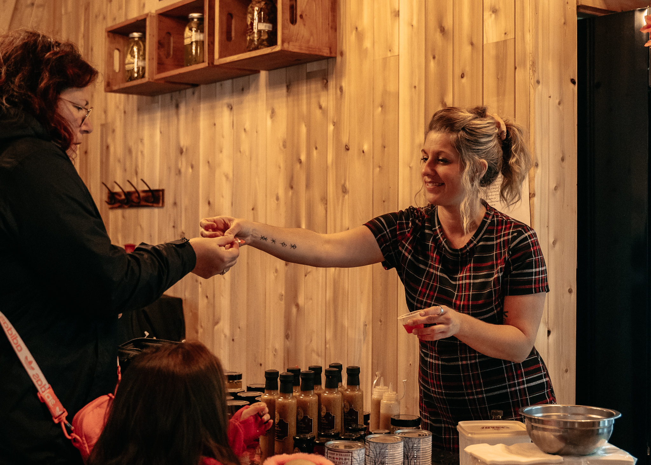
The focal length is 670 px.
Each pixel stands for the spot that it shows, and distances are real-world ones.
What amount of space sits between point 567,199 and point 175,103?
2.38m

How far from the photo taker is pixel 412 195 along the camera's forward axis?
275 cm

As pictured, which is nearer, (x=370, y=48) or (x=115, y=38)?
(x=370, y=48)

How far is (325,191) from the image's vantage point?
10.2 feet

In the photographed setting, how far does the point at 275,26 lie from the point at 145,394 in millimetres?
2255

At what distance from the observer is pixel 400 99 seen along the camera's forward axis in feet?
9.20

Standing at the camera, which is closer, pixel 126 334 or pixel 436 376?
pixel 436 376

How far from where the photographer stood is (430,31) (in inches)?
106

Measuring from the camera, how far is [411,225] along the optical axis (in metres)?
2.06

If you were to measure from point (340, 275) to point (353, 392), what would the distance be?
1478 mm

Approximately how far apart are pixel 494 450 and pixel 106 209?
374 cm

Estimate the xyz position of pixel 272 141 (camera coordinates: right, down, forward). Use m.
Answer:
(-0.27, -0.46, 3.37)

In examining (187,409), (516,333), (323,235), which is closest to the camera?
(187,409)

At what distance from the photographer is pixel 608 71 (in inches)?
102

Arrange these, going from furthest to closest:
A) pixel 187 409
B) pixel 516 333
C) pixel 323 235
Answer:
pixel 323 235, pixel 516 333, pixel 187 409

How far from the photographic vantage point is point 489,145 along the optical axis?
6.48 ft

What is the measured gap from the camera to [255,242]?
208 cm

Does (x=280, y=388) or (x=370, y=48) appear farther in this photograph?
(x=370, y=48)

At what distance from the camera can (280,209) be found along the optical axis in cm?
332

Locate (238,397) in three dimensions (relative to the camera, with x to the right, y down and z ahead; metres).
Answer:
(-0.21, 0.39, 1.60)

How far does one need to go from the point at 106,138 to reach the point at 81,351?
11.2ft

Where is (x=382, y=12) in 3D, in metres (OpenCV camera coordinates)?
(0.25, -0.94, 2.87)

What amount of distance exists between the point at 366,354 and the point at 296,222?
2.40 ft
